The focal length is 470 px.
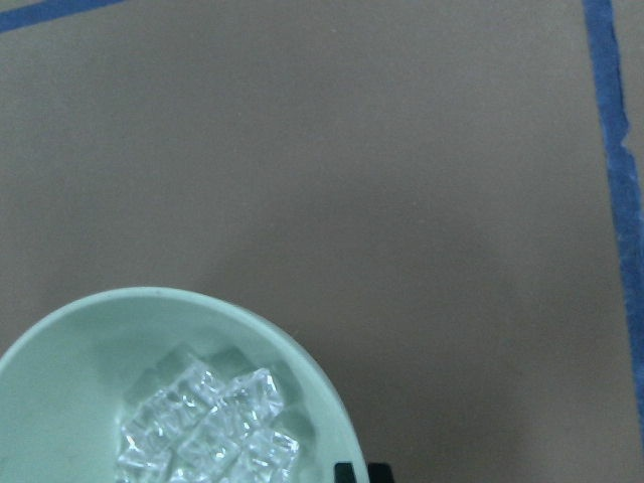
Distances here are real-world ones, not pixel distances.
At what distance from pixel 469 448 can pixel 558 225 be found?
0.297 feet

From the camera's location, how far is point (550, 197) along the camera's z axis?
173 millimetres

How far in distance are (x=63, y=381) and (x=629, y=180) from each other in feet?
0.73

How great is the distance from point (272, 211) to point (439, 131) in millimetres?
75

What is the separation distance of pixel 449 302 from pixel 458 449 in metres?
0.06

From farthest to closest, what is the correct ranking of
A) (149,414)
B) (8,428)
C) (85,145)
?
(85,145), (149,414), (8,428)

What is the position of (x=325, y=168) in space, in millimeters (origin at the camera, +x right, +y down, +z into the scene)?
(1, -29, 191)

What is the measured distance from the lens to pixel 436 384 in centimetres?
18.0

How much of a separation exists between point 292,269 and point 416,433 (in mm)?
81

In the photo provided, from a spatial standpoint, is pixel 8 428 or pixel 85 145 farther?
pixel 85 145

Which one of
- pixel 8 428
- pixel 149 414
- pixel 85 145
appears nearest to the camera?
pixel 8 428

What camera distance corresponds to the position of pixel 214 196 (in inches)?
7.89

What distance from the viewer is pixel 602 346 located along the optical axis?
16.9 cm

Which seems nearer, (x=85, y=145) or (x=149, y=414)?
(x=149, y=414)

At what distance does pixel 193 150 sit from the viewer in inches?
7.99

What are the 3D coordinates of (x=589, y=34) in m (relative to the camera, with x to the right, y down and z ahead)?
(0.099, -0.076, 0.172)

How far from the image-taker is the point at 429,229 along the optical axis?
182 mm

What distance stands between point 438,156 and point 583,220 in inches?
2.28

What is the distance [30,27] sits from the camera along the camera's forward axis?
0.728 feet

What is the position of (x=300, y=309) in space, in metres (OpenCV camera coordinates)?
(-0.009, 0.029, 0.192)

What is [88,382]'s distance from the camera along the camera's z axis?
0.595 ft

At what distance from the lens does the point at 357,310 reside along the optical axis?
0.613 ft
